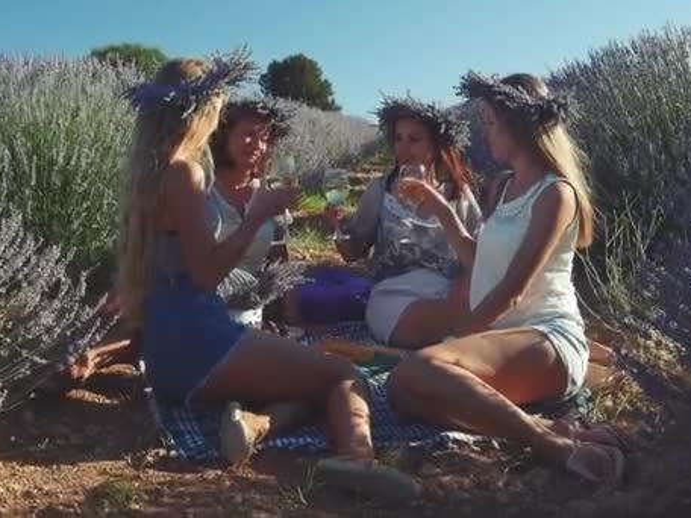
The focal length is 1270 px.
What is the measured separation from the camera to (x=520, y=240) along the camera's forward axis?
3.89m

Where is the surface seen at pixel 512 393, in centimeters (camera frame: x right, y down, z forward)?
(50, 40, 378)

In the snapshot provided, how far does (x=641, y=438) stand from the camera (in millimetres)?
3327

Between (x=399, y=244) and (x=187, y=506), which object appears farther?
(x=399, y=244)

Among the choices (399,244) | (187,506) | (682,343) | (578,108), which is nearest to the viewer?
(682,343)

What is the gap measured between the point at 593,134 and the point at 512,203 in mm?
2721

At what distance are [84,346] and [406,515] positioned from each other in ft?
3.70

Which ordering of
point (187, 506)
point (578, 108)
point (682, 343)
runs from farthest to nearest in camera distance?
point (578, 108) → point (187, 506) → point (682, 343)

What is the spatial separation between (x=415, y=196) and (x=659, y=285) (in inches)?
62.2

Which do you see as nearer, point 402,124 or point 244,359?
point 244,359

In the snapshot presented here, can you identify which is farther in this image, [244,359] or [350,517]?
[244,359]

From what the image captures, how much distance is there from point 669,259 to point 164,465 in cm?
152

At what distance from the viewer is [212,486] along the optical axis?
3.40 metres

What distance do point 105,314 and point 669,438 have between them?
2.29 meters

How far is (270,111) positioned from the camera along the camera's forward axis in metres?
4.41

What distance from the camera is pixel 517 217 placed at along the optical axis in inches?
154

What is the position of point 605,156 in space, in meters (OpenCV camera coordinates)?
(1.27, -0.50, 6.20)

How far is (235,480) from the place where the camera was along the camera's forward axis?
3474 mm

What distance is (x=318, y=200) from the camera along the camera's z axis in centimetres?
1001

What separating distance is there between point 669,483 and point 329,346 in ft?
5.83

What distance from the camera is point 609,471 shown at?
336cm

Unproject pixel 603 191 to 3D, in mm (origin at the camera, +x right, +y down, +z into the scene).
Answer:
(1267, -331, 6196)

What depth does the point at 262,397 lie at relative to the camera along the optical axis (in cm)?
389
